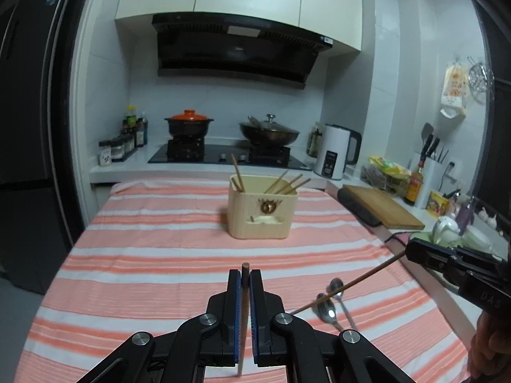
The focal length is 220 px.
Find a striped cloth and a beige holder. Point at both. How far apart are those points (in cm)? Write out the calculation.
Striped cloth: at (147, 265), depth ≈ 41.6 cm
Beige holder: at (257, 214), depth ≈ 51.3 cm
Offset across the image ≈ 25.5 cm
Depth offset = 51.3 - 41.6 = 9.7 cm
Total distance = sqrt(offset across the image^2 + depth offset^2) = sqrt(25.5^2 + 9.7^2) = 27.3 cm
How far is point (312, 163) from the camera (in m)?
1.162
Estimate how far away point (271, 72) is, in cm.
104.8
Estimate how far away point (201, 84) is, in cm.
110.9
